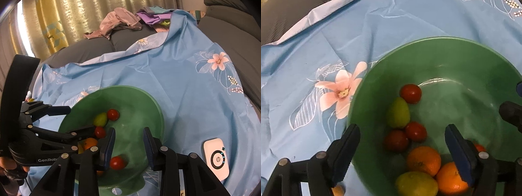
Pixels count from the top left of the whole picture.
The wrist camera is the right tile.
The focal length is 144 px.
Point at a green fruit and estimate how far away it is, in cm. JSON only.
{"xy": [398, 112], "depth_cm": 18.1}
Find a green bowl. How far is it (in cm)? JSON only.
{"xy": [450, 57], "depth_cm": 18.5}
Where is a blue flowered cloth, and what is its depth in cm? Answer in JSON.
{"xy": [392, 13], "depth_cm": 33.7}
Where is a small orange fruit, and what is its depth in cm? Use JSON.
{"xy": [339, 192], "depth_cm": 14.3}
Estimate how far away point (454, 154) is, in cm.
8.9
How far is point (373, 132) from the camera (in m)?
0.165
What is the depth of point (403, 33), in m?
0.296
